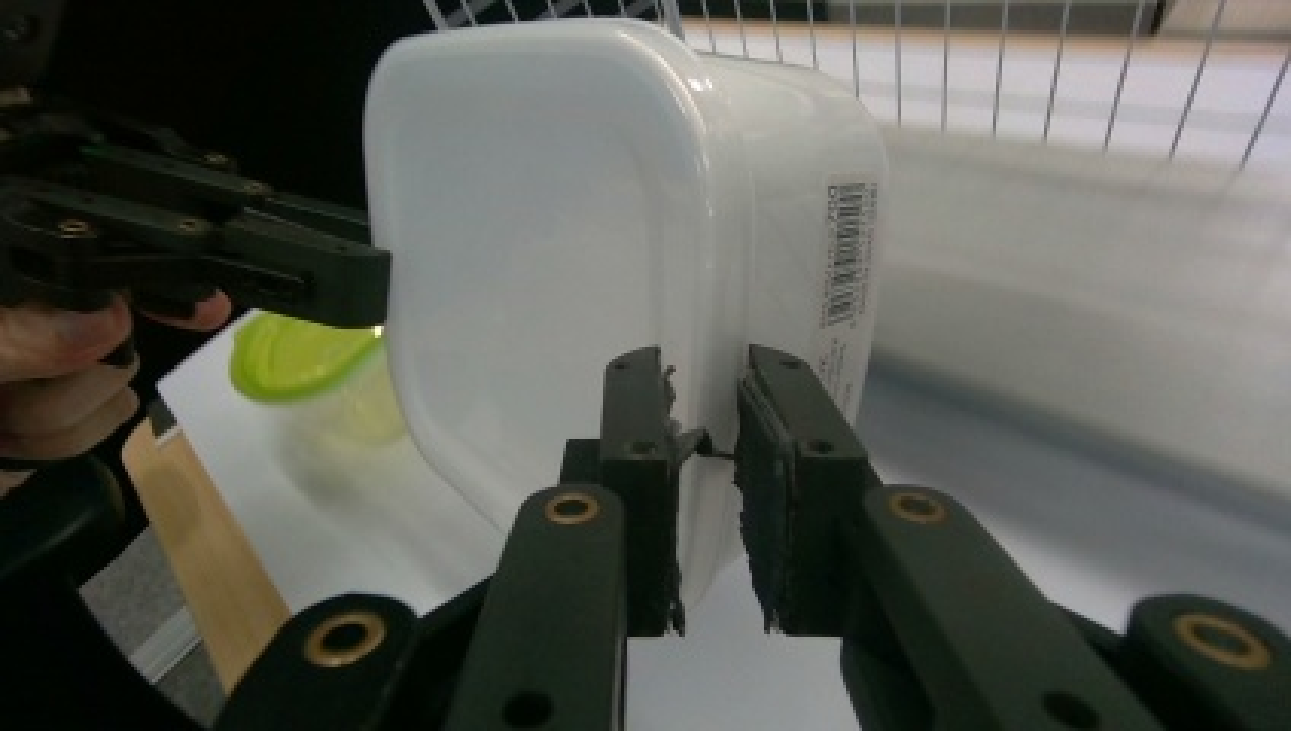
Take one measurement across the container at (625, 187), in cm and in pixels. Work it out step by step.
True span ≈ 14.4 cm
Edges: (393, 291), (882, 226)
Span in pixels = √((882 − 393)² + (291 − 226)²) = 493 px
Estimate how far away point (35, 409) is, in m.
0.19
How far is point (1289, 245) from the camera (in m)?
0.24
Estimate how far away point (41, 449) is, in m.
0.20
